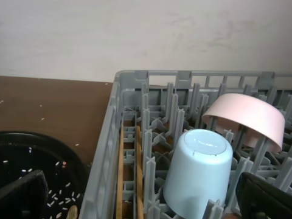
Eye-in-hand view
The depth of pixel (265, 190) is 8 cm.
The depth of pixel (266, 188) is 8 cm.
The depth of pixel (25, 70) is 66 cm.
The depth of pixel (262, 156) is 28 cm.
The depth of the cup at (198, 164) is 20 cm.
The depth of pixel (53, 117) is 46 cm.
